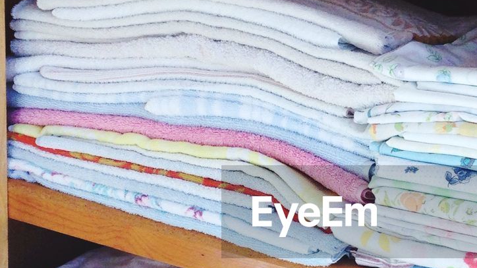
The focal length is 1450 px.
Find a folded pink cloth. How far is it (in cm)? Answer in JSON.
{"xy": [211, 139], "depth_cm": 125.6}
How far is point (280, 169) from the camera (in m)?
1.212
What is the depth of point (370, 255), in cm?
119.3
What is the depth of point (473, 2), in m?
1.463
